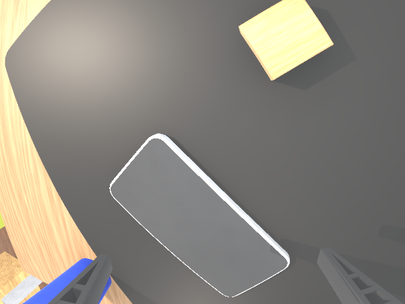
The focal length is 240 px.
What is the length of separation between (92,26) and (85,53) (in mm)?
24

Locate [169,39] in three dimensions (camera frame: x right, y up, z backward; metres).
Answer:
(-0.023, 0.081, -0.162)

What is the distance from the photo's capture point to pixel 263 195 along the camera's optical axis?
180 mm

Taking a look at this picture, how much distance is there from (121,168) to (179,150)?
0.190ft

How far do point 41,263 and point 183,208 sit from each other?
27.6 cm

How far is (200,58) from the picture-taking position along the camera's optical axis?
0.162 m

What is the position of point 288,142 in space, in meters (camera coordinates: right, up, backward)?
(0.061, 0.006, -0.165)

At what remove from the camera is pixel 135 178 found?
190 millimetres

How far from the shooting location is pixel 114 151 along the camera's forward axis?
19.7 cm

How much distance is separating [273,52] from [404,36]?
112 millimetres

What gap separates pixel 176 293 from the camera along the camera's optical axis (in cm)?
23.0

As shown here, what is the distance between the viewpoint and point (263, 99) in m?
0.161

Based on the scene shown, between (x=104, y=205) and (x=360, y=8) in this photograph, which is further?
(x=104, y=205)

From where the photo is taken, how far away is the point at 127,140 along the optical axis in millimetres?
192

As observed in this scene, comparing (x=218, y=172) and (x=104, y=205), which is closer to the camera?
(x=218, y=172)

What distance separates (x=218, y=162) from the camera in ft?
0.591
